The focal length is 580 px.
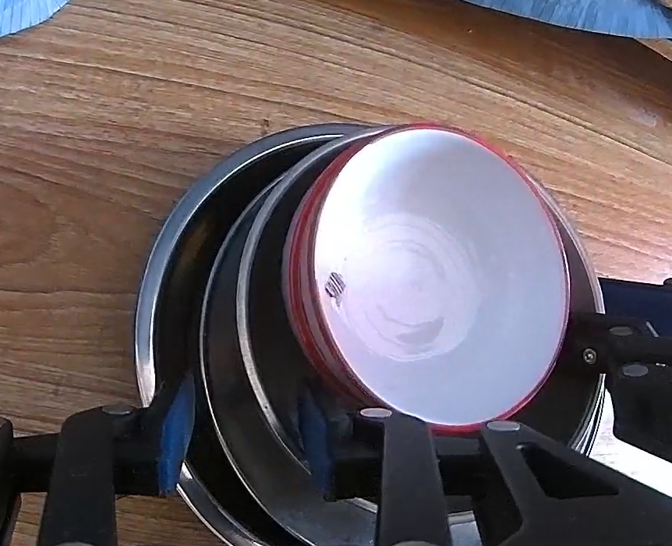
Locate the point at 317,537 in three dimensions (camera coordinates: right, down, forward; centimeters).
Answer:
(-0.3, 7.4, 15.3)

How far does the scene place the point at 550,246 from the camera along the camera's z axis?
0.167 m

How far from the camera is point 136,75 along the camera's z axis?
0.225 meters

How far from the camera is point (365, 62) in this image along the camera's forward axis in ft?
0.890

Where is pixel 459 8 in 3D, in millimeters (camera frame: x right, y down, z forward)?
(77, -152, 312)

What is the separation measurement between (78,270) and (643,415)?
187 millimetres

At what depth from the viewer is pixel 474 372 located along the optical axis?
15.6 cm

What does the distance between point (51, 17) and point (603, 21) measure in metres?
0.277

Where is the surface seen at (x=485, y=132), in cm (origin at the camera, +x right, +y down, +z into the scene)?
(7.7, -7.0, 28.5)

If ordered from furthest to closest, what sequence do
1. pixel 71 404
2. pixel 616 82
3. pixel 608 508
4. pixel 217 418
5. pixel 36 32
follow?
pixel 616 82 → pixel 36 32 → pixel 71 404 → pixel 217 418 → pixel 608 508

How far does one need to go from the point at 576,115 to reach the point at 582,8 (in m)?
0.071

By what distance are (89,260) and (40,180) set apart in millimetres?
37

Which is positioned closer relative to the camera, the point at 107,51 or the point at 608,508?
the point at 608,508

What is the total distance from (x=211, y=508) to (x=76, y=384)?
2.61 inches

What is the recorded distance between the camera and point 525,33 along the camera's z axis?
32.7 cm

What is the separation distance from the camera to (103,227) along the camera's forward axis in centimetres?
20.1

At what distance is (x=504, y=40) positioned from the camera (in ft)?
1.039

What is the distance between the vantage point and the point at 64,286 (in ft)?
0.619

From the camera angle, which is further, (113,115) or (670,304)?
(113,115)

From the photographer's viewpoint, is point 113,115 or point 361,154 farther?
point 113,115

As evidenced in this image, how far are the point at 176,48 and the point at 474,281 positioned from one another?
0.537 ft

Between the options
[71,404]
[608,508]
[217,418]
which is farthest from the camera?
[71,404]

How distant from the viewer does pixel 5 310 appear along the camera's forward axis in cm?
17.8
